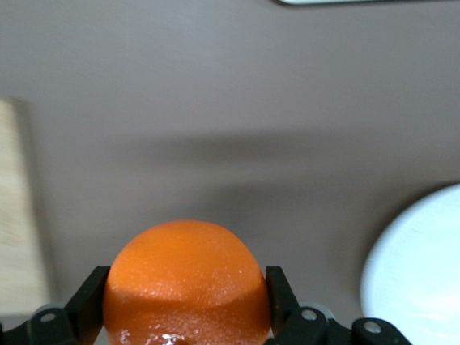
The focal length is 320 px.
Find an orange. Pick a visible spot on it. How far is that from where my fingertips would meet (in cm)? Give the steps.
Where the fingertips would meet: pixel (188, 277), depth ≈ 16.4 cm
Orange: pixel (185, 288), depth ≈ 11.8 cm
Forward = object depth - fingertip depth = 11.8 - 16.4 = -4.6 cm
Right of the fingertips ≈ 0.2 cm
Down from the fingertips ≈ -1.3 cm
Straight-line distance = √(forward² + right² + down²) = √((-4.6)² + 0.2² + (-1.3)²) = 4.8 cm
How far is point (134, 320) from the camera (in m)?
0.118
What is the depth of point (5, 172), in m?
0.316
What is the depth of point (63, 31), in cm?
29.7
